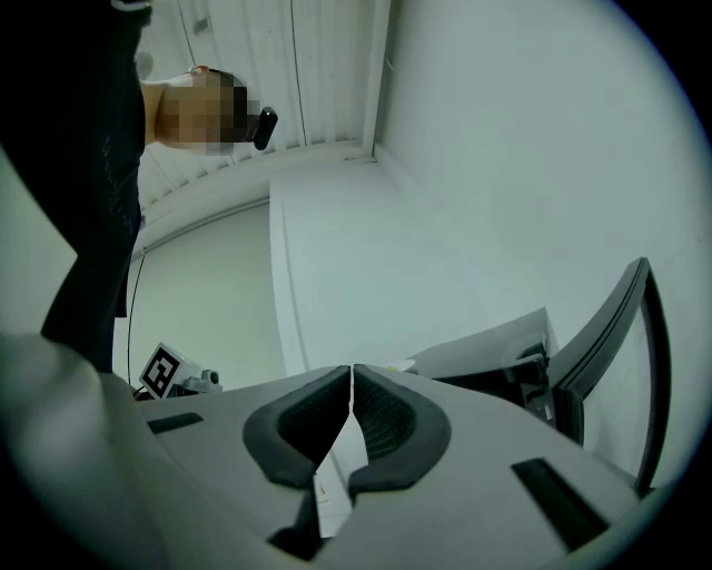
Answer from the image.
sensor-to-point at (357,295) distance - 913 millimeters
camera-to-point at (434,239) distance - 1063 millimeters
the point at (265,300) depth from viewpoint - 1039 millimeters
measured distance the point at (223,350) to the point at (265,300) - 442 millimeters
sensor-to-point at (384,317) distance - 865 millimeters
viewer distance to the point at (340,235) - 1082 millimeters
the point at (434,239) to the point at (357,295) straight line - 651 millimeters
